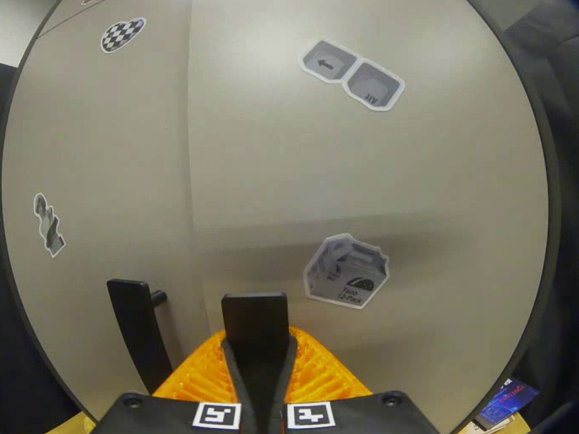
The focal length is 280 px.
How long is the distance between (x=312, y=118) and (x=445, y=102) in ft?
0.31

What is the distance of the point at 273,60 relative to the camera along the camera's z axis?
0.498 ft

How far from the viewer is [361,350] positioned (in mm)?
163

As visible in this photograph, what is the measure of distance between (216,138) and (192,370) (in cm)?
14.5

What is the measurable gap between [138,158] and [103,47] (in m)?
0.15

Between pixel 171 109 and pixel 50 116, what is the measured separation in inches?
6.21

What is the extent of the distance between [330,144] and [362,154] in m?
0.02

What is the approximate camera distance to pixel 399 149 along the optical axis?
152 millimetres

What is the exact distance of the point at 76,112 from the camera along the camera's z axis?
6.70 inches

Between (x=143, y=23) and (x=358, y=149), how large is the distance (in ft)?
0.77

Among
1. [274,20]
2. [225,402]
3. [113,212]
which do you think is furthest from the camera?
[113,212]

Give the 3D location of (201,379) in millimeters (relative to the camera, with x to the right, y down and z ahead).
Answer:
(-32, 72, 83)

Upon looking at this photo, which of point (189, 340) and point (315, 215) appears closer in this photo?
point (315, 215)

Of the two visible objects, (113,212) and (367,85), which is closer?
(367,85)

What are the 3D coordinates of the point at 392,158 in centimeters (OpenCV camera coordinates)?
(6.3, -4.0, 15.3)

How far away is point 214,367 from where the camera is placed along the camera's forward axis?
9.4 centimetres

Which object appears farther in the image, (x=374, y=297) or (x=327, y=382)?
(x=374, y=297)

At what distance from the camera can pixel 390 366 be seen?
0.16m

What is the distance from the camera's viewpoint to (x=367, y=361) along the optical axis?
16.3cm

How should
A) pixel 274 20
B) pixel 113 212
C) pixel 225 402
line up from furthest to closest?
1. pixel 113 212
2. pixel 274 20
3. pixel 225 402

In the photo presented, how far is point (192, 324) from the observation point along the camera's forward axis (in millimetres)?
180

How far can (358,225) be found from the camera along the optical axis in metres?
0.16

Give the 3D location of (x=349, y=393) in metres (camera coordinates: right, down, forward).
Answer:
(0.023, 0.070, 0.075)
